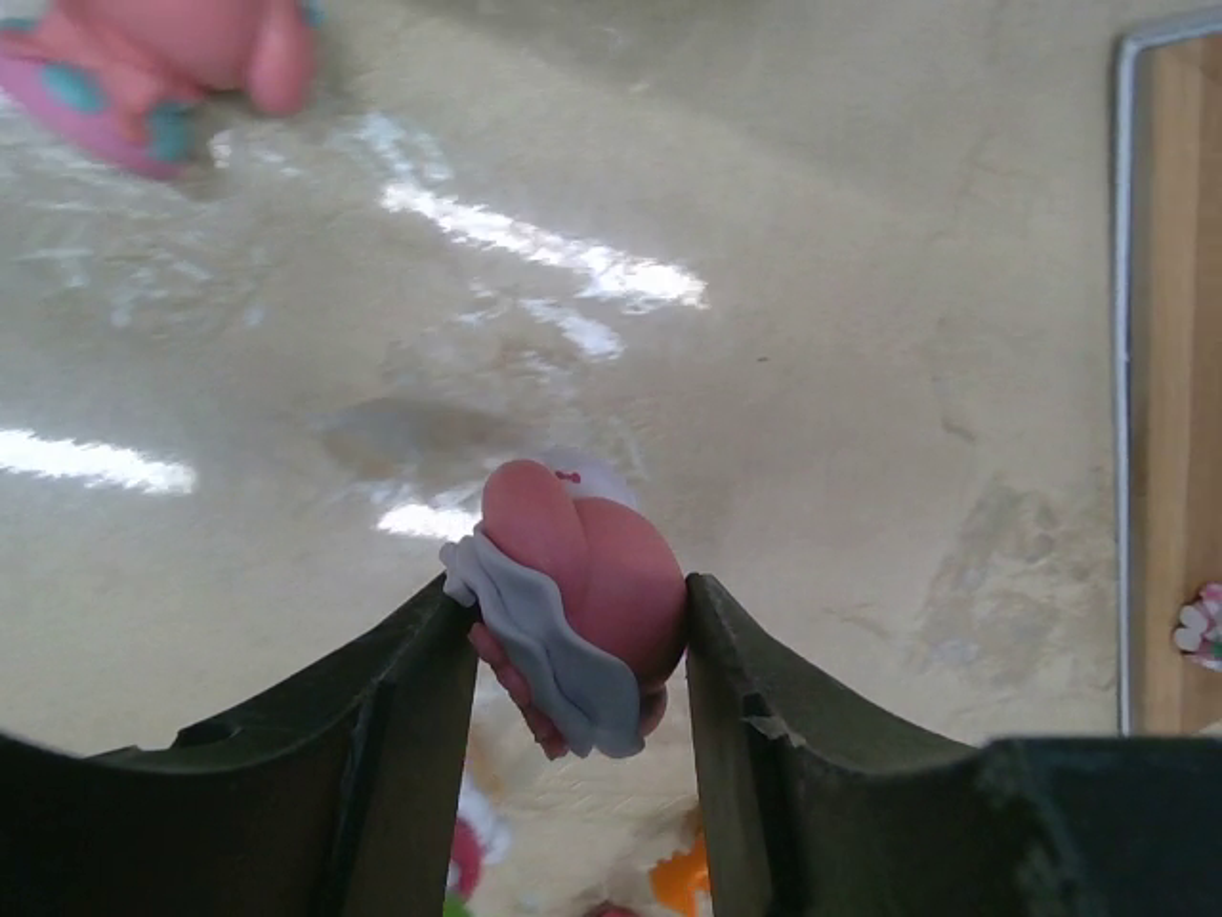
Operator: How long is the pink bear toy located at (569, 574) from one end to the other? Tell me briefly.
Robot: The longest side of the pink bear toy located at (569, 574) is approximately 5.4 cm.
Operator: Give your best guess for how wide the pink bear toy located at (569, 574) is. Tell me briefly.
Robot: The real width of the pink bear toy located at (569, 574) is roughly 3.8 cm.
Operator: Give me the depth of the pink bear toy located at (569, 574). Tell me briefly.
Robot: Along the camera's viewing axis, the pink bear toy located at (569, 574) is 12.7 cm out.
